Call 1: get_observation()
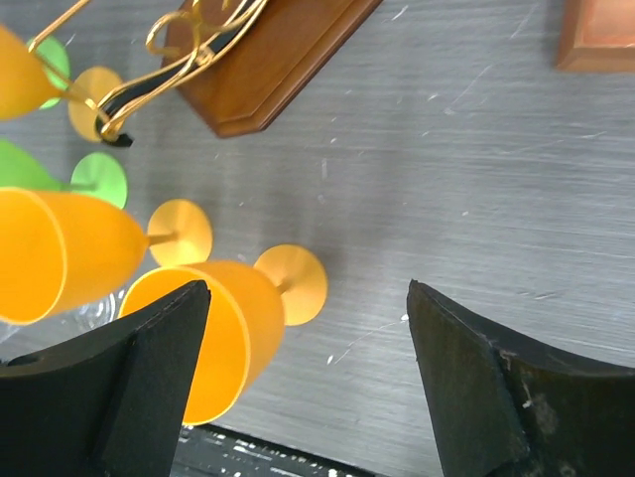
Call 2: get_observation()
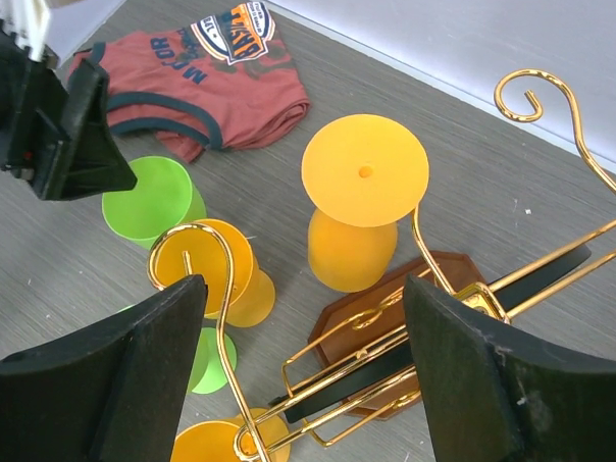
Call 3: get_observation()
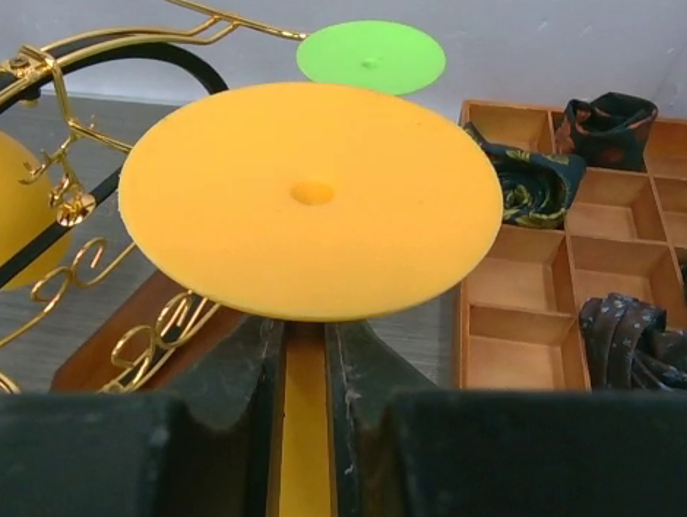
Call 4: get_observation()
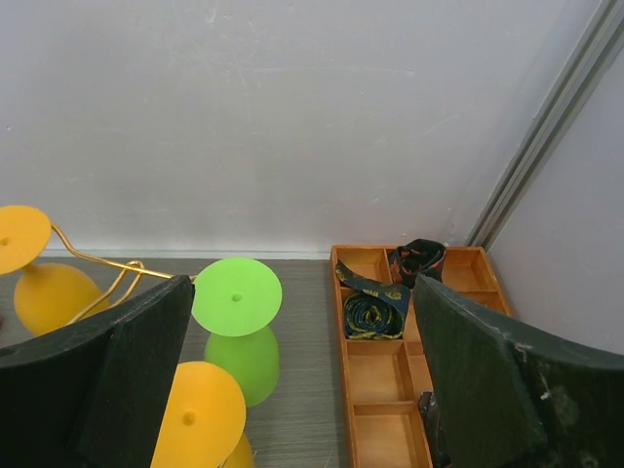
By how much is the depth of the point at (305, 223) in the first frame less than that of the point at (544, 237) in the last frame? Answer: 17.3 cm
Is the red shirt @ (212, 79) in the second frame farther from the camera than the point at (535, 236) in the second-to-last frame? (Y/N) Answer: Y
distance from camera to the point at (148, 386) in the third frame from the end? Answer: 9.9 cm
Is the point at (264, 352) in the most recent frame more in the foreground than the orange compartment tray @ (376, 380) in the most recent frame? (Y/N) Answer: Y
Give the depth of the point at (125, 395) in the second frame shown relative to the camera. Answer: 8.7 cm
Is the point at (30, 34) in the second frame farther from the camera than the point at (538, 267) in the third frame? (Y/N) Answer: N
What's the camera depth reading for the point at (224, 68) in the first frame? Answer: 34.3 cm
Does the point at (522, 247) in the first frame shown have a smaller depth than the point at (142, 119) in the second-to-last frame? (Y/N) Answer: Y
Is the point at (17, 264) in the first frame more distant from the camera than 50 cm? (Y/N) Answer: N
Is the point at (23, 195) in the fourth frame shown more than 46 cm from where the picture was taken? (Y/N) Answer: Y
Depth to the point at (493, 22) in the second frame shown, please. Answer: 47.0 cm
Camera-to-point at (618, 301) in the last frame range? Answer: 40.7 cm
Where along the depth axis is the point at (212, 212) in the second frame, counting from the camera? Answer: 53.1 cm
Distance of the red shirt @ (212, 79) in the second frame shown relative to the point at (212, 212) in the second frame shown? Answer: 20.2 cm
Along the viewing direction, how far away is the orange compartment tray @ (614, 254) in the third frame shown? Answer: 50.1 cm
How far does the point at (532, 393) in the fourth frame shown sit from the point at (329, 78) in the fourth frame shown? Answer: 44.7 cm
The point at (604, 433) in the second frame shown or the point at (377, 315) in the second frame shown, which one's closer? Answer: The point at (604, 433) in the second frame shown
